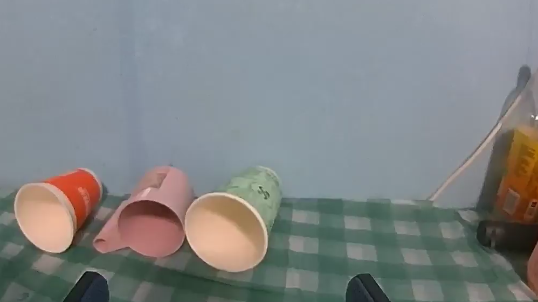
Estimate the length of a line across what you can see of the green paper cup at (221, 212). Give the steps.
Physical size ≈ 8.0 cm
Edges: (191, 204), (272, 226)
Apparent size = sqrt((272 - 191)^2 + (226 - 204)^2) = 84 px
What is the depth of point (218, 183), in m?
0.455
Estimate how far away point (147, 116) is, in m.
0.420
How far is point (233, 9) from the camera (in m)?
0.343
